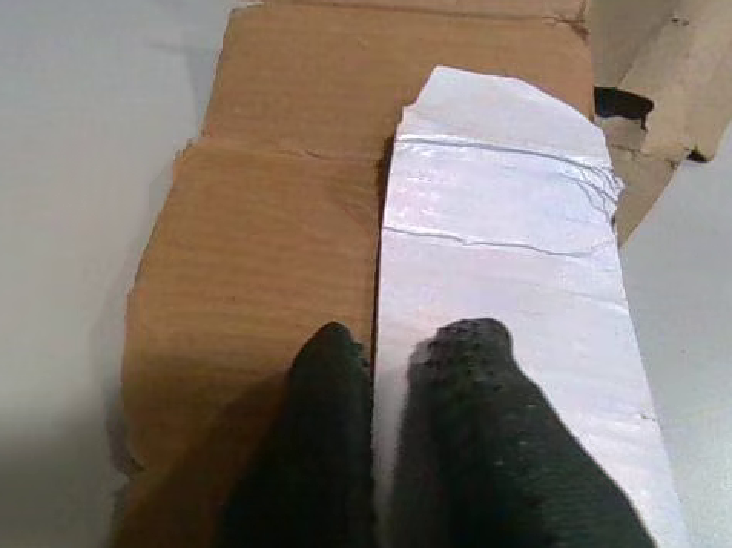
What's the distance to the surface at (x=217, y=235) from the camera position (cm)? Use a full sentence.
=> The estimated depth of the surface at (x=217, y=235) from the camera is 12.2 cm.
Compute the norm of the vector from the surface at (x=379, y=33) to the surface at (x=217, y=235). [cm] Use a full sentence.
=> The surface at (x=217, y=235) lies at a distance from the surface at (x=379, y=33) of about 7.7 cm.
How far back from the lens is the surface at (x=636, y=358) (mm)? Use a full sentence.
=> The camera is separated from the surface at (x=636, y=358) by 111 mm.
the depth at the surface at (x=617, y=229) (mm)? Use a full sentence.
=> The surface at (x=617, y=229) appears at a camera distance of 145 mm.
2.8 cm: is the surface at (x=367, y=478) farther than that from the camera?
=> Yes
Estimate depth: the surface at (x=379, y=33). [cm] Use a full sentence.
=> The surface at (x=379, y=33) sits 16.5 cm from the camera.
